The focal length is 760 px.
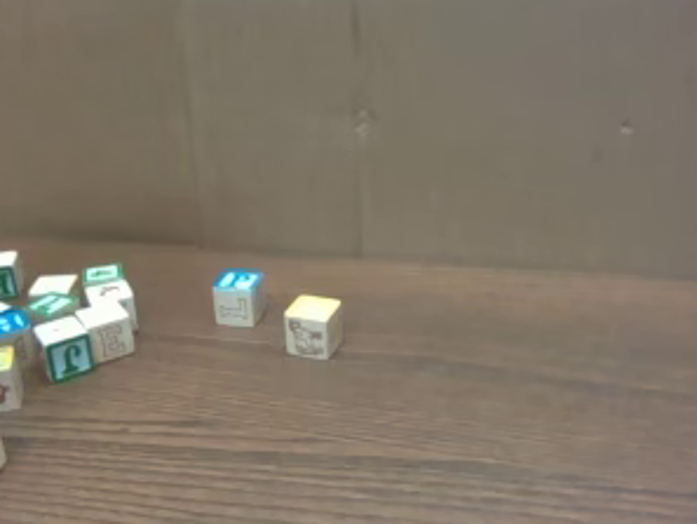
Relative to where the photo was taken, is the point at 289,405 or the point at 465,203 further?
the point at 465,203

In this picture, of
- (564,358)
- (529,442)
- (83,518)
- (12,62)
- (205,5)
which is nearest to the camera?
(83,518)

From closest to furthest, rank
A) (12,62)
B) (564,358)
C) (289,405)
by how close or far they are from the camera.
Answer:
(289,405) < (564,358) < (12,62)

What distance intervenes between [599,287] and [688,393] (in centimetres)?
14.2

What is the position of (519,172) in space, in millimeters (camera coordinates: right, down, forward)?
(127, -67, 597)

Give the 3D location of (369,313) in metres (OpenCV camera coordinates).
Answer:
(0.013, 0.038, 0.559)

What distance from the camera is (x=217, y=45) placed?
0.62 m

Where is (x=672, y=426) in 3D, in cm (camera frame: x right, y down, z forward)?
(17.3, 8.9, 42.8)

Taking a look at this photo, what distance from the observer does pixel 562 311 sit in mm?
557

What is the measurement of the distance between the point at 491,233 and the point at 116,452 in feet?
1.13

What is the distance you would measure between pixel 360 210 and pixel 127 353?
232 mm

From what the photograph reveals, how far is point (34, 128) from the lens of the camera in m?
0.70

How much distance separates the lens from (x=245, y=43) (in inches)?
24.09

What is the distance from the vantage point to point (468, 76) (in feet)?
1.90

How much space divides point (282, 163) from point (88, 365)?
0.804 ft

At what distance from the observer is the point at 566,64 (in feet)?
1.84

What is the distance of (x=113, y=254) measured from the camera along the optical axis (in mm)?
678

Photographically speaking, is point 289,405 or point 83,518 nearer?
point 83,518

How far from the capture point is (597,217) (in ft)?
1.96

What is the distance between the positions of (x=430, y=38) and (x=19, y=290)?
1.234 feet

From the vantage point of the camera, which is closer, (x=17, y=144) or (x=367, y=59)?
(x=367, y=59)

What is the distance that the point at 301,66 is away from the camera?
1.994ft

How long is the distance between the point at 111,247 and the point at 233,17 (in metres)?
0.24
